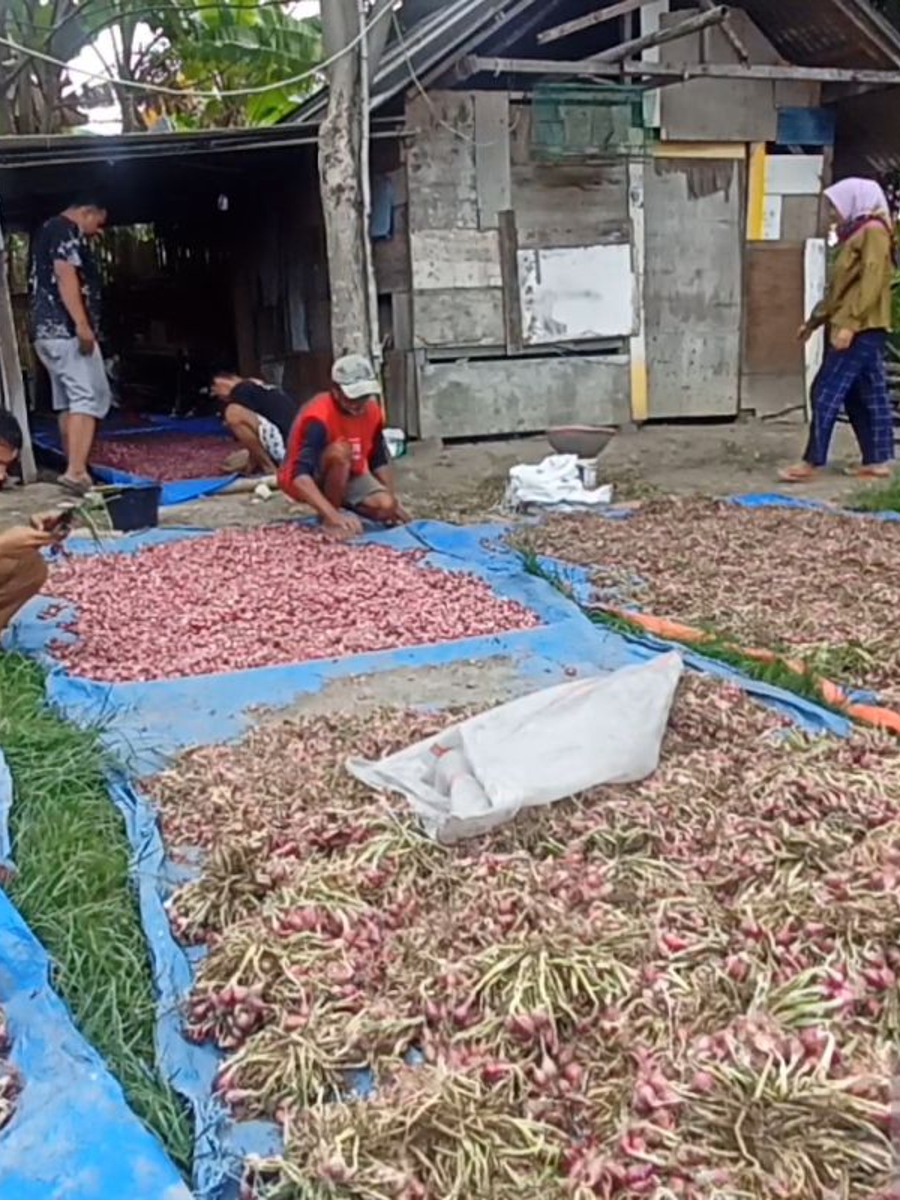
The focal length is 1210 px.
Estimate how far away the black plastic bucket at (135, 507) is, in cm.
558.6
